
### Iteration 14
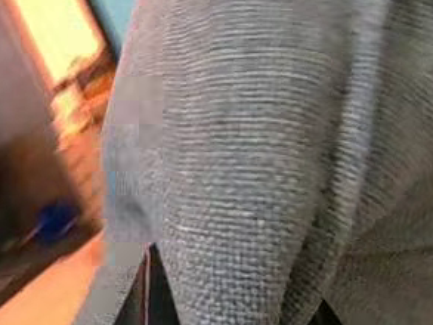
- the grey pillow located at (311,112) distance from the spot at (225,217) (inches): 0.6
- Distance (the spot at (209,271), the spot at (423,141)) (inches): 1.4
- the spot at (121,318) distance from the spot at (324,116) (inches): 1.4

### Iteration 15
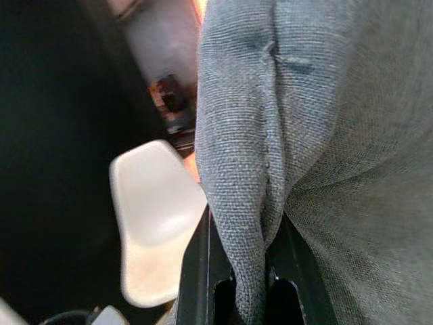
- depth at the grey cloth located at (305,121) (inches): 2.7
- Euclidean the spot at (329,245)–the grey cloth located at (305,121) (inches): 2.0

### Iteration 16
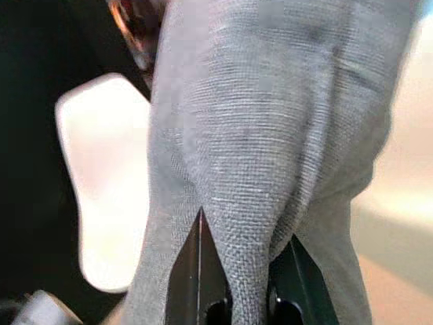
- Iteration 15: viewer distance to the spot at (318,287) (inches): 2.5
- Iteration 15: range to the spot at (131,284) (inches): 36.7
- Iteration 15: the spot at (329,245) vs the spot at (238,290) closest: spot at (238,290)
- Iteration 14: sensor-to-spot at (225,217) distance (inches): 2.6
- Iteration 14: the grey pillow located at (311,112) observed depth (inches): 2.8
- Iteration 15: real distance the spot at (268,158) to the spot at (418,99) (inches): 2.5
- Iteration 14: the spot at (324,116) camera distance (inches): 2.8
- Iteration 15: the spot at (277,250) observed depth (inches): 2.7
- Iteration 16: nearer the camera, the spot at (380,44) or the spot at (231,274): spot at (231,274)
